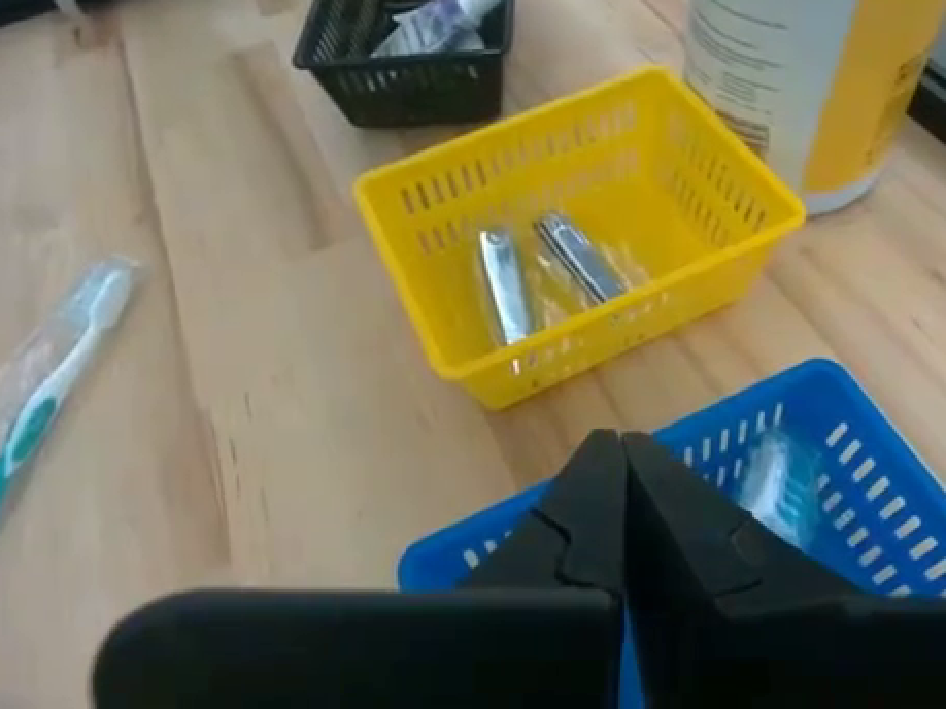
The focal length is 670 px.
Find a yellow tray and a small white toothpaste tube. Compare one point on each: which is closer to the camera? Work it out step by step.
Yellow tray: at (623, 155), depth ≈ 33.2 cm
Small white toothpaste tube: at (444, 19), depth ≈ 37.1 cm
Depths: 33.2 < 37.1
Closer: yellow tray
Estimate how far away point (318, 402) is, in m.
0.29
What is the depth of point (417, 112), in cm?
37.5
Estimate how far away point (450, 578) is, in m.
0.20
